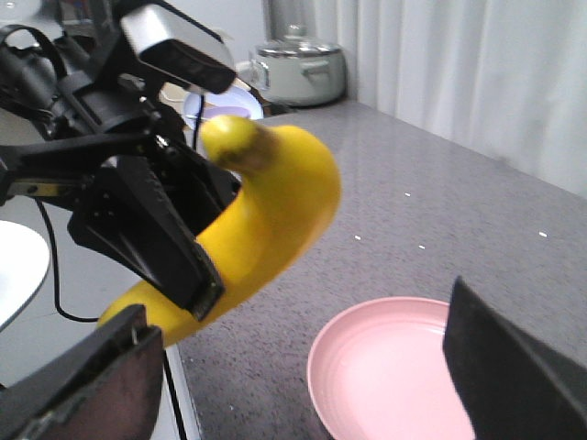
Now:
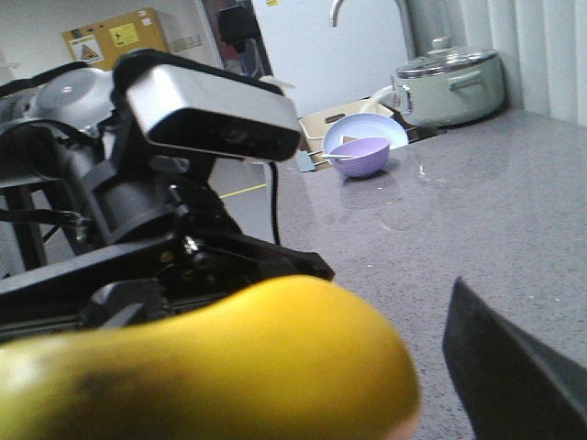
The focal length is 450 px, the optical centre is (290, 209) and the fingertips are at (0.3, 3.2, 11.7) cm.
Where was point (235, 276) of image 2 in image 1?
[185, 173]
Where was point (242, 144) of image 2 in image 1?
[196, 74]
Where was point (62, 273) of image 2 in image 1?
[67, 147]
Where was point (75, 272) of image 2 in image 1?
[76, 149]
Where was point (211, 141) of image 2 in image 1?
[177, 68]
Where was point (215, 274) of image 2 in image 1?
[166, 171]
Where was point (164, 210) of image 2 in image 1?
[141, 113]
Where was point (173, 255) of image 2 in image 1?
[144, 149]
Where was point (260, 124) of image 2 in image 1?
[214, 61]
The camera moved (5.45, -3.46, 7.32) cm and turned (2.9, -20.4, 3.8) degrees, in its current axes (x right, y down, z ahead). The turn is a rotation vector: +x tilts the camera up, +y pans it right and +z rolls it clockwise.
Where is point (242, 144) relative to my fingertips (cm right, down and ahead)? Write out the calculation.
Match in image 1: (196, 74)
Lens distortion: small
With the camera's turn undone = (196, 74) rotated by (-2.9, 20.4, -3.8) degrees = (350, 101)
Shift in x = 350 - 242 = 108 px
Pixels from centre = 350 - 290 = 60 px
Depth = (focal length * move right - pixels from centre * move ahead) / shift = (450 * 5.45 - 60 * 7.32) / 108 = (2452.5 - 439.2) / 108 = 2013.3 / 108 = 18.6 cm
Right of the camera = (x - centre x) * depth / focal length = (242 - 290) * 18.6 / 450 = -2.0 cm
Down from the camera = (y - centre y) * depth / focal length = (144 - 209) * 18.6 / 450 = -2.7 cm
From the fingertips = (right, down, depth) - fingertips = (-2.0, -2.7, 18.6) - (0.3, 3.2, 11.7) = (-2.3, -5.9, 6.9) cm
Is that point where the fingertips would close? no
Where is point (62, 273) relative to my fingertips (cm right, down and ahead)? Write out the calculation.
Match in image 1: (67, 147)
Lens distortion: small
With the camera's turn undone = (67, 147) rotated by (-2.9, 20.4, -3.8) degrees = (241, 184)
Shift in x = 241 - 62 = 179 px
Pixels from centre = 241 - 290 = -49 px
Depth = (focal length * move right - pixels from centre * move ahead) / shift = (450 * 5.45 - (-49) * 7.32) / 179 = (2452.5 - (-358.68)) / 179 = 2811.18 / 179 = 15.7 cm
Right of the camera = (x - centre x) * depth / focal length = (62 - 290) * 15.7 / 450 = -8.0 cm
Down from the camera = (y - centre y) * depth / focal length = (273 - 209) * 15.7 / 450 = 2.2 cm
From the fingertips = (right, down, depth) - fingertips = (-8.0, 2.2, 15.7) - (0.3, 3.2, 11.7) = (-8.3, -1.0, 4.0) cm
Is that point where the fingertips would close? no
